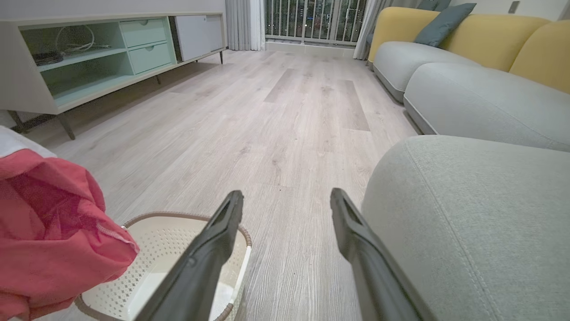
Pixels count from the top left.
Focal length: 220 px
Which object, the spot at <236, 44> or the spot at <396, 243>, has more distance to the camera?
the spot at <236, 44>

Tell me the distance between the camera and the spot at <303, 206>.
~0.779 m

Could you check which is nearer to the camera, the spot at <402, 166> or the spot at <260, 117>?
the spot at <402, 166>

